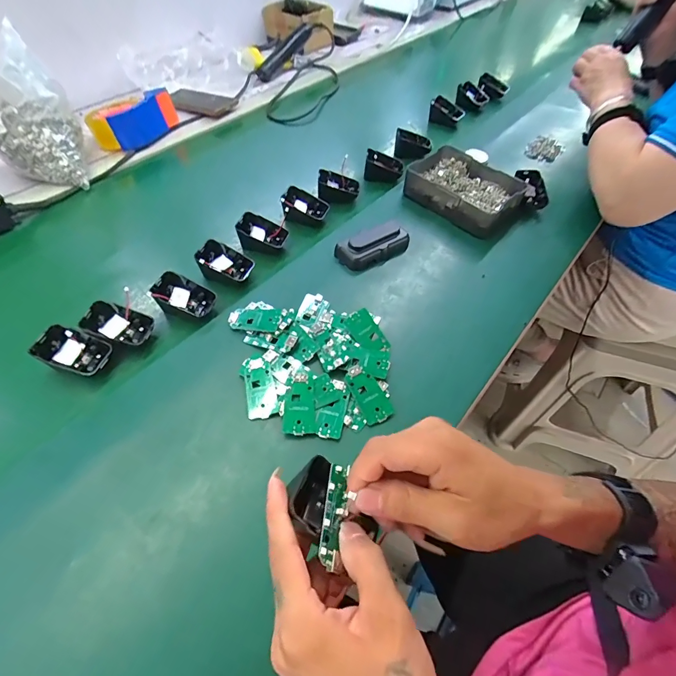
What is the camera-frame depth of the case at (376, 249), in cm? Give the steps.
Edge pixels: (339, 262), (408, 232)
Physical size across the view ≈ 10.6 cm
Size in pixels = √((408 − 339)² + (262 − 232)²) = 75 px
Focal length ≈ 390 px
Distance from the camera = focal length × physical size / size in pixels = 390 × 10.6 / 75 = 55.1 cm
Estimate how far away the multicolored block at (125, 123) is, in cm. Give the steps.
Edge pixels: (94, 137), (175, 108)
Physical size across the view ≈ 16.1 cm
Size in pixels = √((175 − 94)² + (137 − 108)²) = 86 px
Distance from the camera = focal length × physical size / size in pixels = 390 × 16.1 / 86 = 73.0 cm
